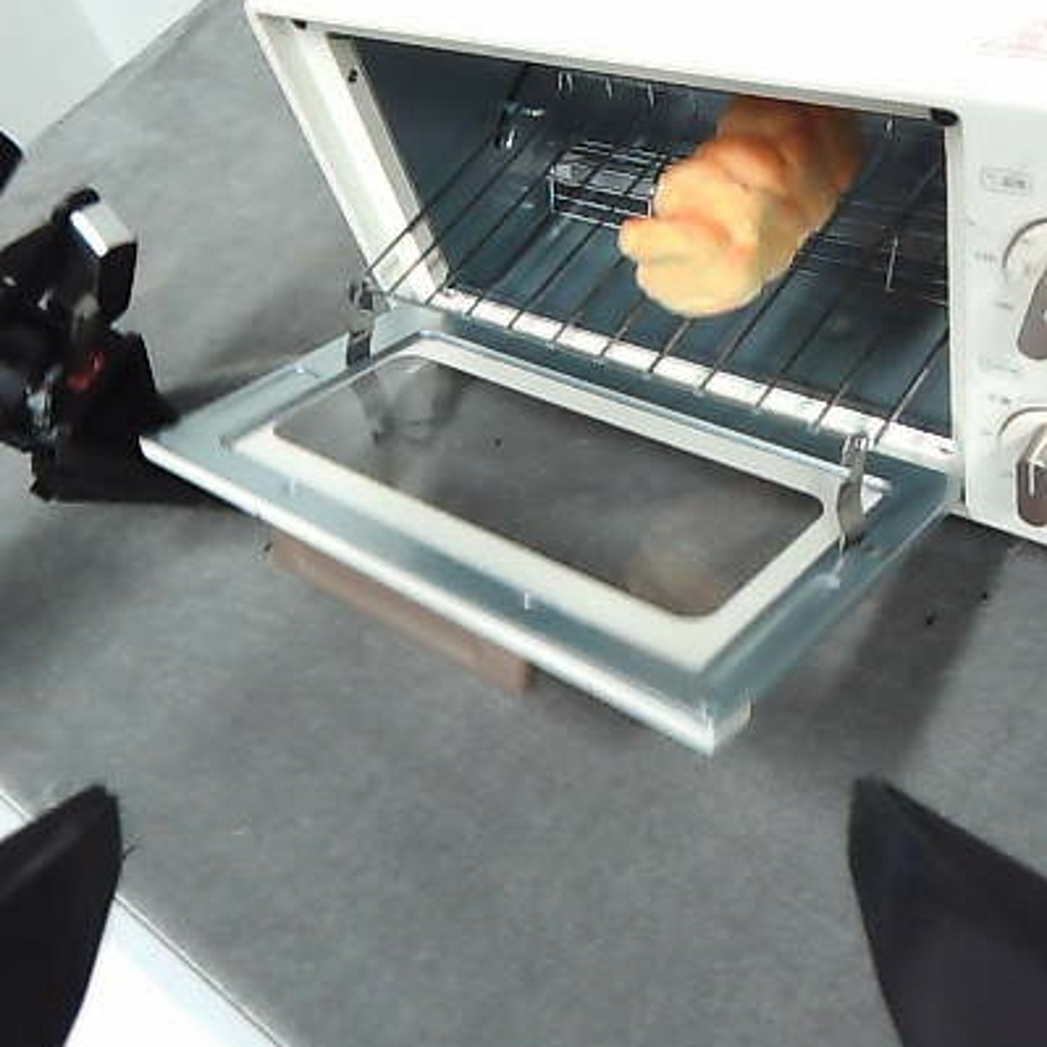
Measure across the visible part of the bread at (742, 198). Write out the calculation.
Actual size ~ 5.3 cm
Edges: (694, 152), (796, 250)
Apparent size = sqrt((796 - 694)**2 + (250 - 152)**2) = 141 px
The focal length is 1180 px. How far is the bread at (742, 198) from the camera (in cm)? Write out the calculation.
Depth = focal length * actual size / apparent size = 1180 * 5.3 / 141 = 44.4 cm
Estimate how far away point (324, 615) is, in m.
0.535
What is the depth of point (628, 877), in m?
0.417
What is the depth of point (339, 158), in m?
0.528
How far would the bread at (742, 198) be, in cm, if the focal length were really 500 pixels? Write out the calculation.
Depth = focal length * actual size / apparent size = 500 * 5.3 / 141 = 18.8 cm
